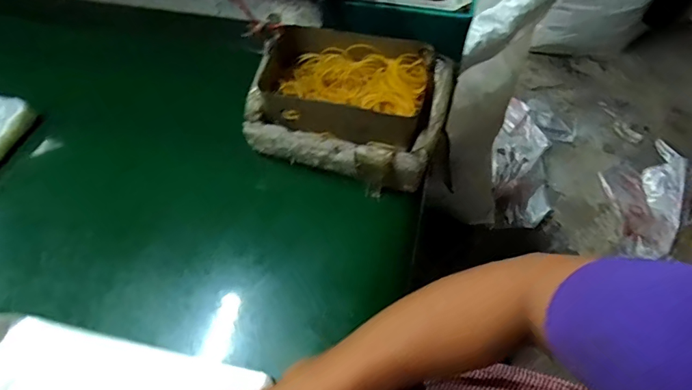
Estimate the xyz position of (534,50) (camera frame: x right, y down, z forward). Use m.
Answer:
(0.585, -0.447, 1.403)

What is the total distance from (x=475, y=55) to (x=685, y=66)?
1062 mm

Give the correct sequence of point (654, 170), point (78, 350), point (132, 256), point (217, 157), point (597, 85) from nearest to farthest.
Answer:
point (78, 350) → point (132, 256) → point (217, 157) → point (654, 170) → point (597, 85)

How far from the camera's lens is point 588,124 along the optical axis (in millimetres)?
1305

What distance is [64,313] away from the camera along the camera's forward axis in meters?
0.42

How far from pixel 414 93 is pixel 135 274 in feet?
1.11

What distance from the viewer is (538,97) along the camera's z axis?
53.91 inches

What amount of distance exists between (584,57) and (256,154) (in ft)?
4.16

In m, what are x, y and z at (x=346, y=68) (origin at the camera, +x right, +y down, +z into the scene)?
(0.000, -0.143, 0.513)

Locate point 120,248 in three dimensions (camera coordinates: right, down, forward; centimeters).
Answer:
(-23.2, 5.5, 46.3)

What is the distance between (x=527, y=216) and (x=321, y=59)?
0.83m

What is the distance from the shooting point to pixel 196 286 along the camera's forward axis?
0.44 m

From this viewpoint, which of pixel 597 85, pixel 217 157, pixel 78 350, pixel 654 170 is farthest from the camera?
pixel 597 85

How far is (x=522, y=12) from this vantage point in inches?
31.46

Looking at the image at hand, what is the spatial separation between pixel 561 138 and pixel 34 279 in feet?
4.14

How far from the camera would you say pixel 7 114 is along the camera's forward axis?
0.51 meters

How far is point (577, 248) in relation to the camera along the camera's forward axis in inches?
45.29

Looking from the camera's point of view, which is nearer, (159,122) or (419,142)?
(419,142)

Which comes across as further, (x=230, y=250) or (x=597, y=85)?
(x=597, y=85)

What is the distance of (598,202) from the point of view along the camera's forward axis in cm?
121.8

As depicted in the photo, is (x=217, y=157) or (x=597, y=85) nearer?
(x=217, y=157)

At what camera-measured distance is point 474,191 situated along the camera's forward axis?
1161 millimetres

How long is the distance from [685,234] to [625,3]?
0.64 m
